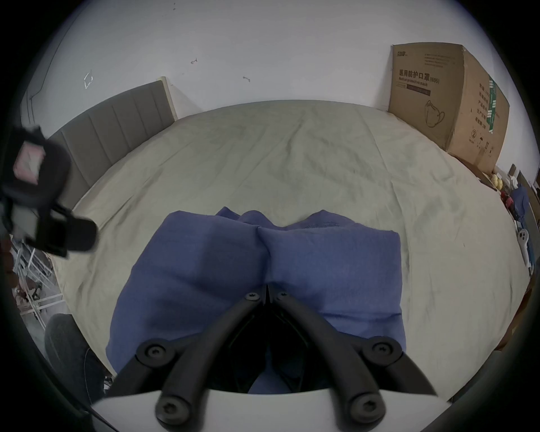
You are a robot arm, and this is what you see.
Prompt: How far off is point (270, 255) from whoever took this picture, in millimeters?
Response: That's 123 millimeters.

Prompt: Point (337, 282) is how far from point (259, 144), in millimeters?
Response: Straight line: 304 millimeters.

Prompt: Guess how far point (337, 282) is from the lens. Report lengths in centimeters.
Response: It's roughly 10.6 centimeters from the lens.

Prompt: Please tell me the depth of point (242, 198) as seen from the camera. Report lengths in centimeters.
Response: Estimated at 20.6 centimeters.

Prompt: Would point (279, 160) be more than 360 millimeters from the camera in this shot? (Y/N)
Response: N

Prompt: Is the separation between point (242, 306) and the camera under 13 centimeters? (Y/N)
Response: Y

